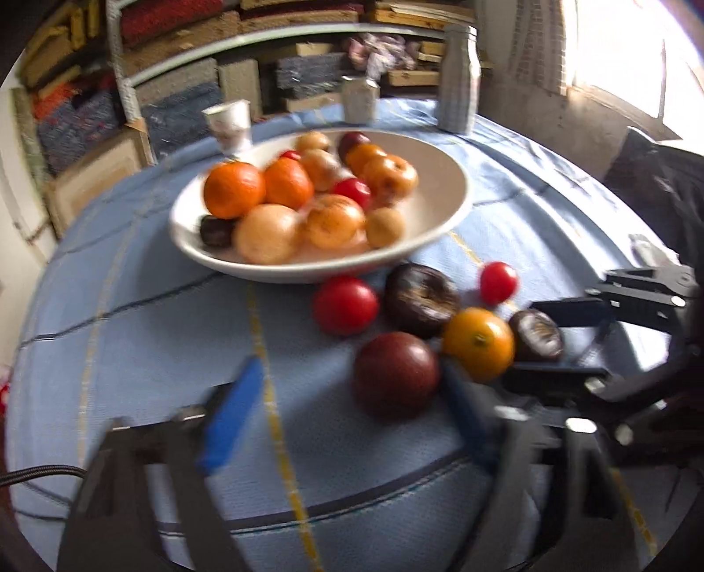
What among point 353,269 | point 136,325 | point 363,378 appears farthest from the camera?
point 136,325

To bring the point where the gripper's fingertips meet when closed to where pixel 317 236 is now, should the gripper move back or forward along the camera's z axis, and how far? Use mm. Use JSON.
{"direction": "forward", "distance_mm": 31}

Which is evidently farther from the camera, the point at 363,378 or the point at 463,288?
the point at 463,288

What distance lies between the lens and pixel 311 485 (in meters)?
0.10

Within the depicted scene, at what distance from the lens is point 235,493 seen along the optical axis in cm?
9.3

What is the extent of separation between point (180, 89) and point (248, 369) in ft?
4.37

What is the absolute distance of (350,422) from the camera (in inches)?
4.61

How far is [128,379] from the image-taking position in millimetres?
129

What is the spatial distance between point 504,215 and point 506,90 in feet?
5.14

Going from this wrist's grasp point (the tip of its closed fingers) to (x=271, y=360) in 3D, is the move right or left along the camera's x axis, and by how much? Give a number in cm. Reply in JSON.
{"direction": "left", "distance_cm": 4.2}

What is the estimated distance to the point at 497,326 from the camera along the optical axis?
106mm

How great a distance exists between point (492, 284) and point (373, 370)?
95 mm

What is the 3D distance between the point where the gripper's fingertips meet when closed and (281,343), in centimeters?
4.1

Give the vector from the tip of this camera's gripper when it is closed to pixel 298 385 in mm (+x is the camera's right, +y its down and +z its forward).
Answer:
(-25, 14, 0)

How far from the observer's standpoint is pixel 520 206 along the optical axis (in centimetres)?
22.8

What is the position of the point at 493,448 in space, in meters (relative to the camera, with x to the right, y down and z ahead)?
(0.043, 0.047, 0.061)

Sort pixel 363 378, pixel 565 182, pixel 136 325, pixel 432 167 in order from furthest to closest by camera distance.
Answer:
pixel 565 182
pixel 432 167
pixel 136 325
pixel 363 378

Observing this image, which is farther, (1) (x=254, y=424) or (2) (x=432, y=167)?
(2) (x=432, y=167)

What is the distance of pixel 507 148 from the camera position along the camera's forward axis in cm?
34.6

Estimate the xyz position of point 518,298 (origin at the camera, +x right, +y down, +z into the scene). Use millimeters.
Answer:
(116, 6, 158)

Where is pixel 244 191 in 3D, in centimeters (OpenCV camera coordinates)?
(-6.5, -6.3, 15.5)

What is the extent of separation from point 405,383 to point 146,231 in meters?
0.31

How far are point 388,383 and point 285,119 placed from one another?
552 millimetres

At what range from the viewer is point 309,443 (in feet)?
0.36

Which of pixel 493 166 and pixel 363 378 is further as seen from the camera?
pixel 493 166

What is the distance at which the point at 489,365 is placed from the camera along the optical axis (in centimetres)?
10.4

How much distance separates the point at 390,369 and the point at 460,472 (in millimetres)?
64
